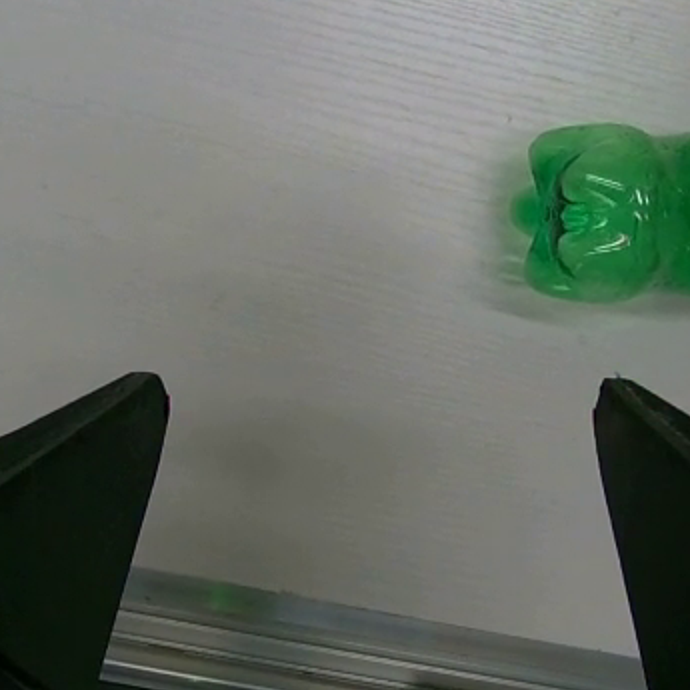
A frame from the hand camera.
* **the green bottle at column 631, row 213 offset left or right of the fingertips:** 75 millimetres to the right
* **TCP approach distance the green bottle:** 97 millimetres
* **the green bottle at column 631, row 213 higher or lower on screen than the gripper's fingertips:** higher
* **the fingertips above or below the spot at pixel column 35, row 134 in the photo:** below
